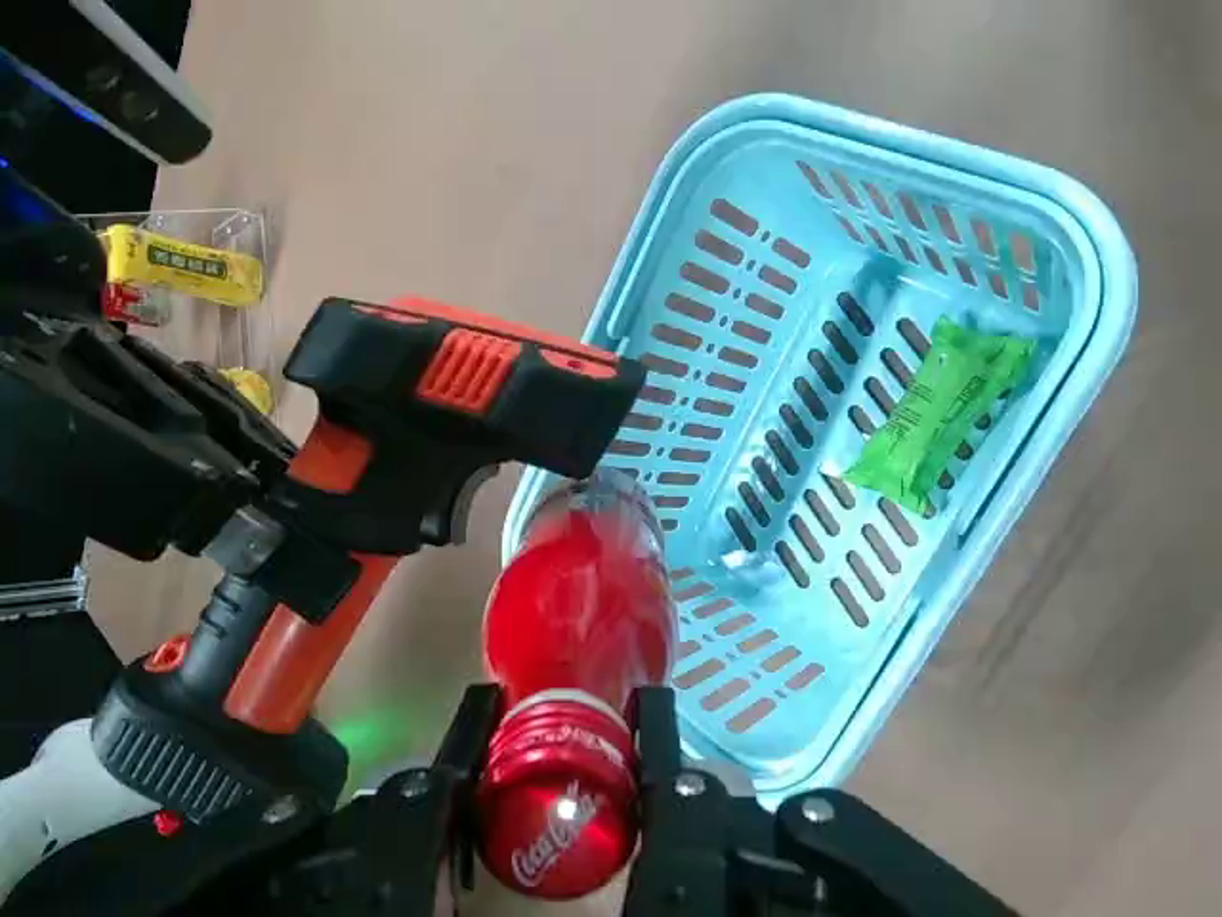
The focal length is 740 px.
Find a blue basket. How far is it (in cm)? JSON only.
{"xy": [1070, 213], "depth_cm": 28.5}
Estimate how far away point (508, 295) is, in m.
0.70
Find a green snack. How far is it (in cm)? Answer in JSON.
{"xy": [936, 409], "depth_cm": 44.0}
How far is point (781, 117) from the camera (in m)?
0.35
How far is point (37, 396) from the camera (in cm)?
20.7
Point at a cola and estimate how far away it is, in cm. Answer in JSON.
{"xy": [577, 602], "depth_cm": 16.6}
